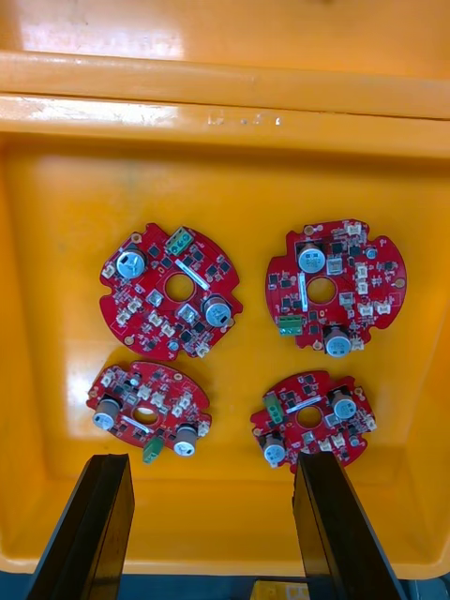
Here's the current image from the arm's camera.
Q: What's the range from the camera to pixel [61, 481]? (in centimetres) Round it.
A: 31 centimeters
Q: I want the one farther from the camera, pixel [139, 224] or pixel [418, 143].
A: Pixel [139, 224]
Q: What's the depth to pixel [306, 270]? (in centimetres) Round it.
A: 23 centimeters
Q: So how far is pixel [418, 143] from pixel [139, 224]? (in centimetres) Round it.
A: 16 centimeters
Q: What is the depth value of pixel [403, 440]? (in centimetres) Round it.
A: 31 centimeters
Q: Estimate how far from the lens pixel [180, 488] is. (in centimetres) Round it.
A: 31 centimeters
